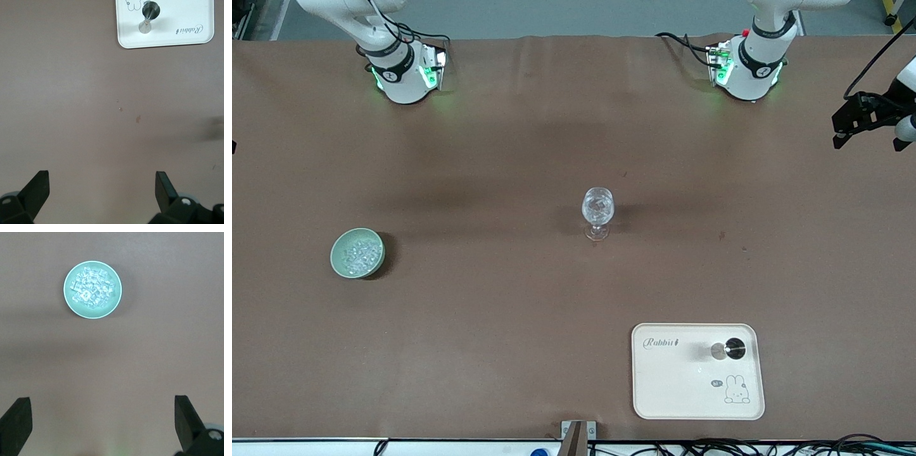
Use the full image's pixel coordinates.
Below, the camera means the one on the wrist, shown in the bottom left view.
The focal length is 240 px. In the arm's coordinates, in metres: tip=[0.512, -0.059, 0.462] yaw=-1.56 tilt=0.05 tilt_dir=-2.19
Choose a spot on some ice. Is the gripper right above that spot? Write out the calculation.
Ice: pixel (92, 286)
Going straight down, the gripper lands at: (106, 311)
Gap right in the picture ~ -0.030 m
Gap up in the picture ~ 0.057 m
Picture right, in the arm's axes = (cos(yaw), sin(yaw)) = (cos(-1.56), sin(-1.56)) = (0.011, -1.000)
Picture up, in the arm's axes = (-sin(yaw), cos(yaw)) = (1.000, 0.011)
Move = gap right * picture right + gap up * picture up = -0.030 * (0.011, -1.000) + 0.057 * (1.000, 0.011) = (0.057, 0.031) m
New position = tip + move = (0.512, -0.059) + (0.057, 0.031) = (0.569, -0.028) m
Distance to move = sqrt(0.057**2 + 0.031**2) = 0.065 m
Lined up (within 0.02 m)? 0.065 >= 0.02, so no
